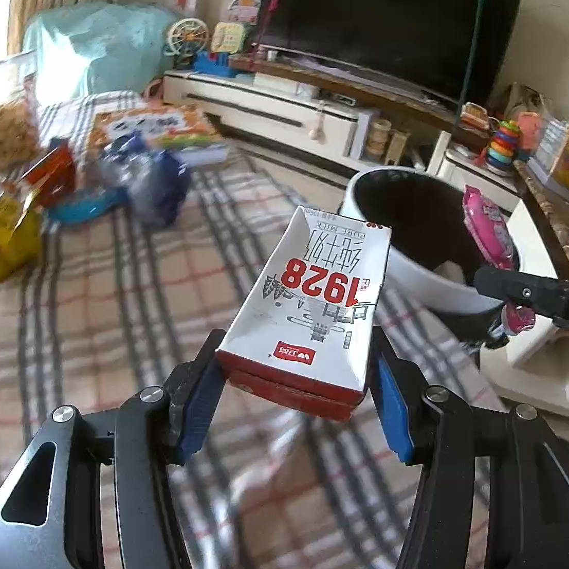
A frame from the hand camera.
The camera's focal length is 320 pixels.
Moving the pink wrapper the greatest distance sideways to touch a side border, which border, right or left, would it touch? left
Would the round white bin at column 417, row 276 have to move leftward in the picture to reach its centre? yes
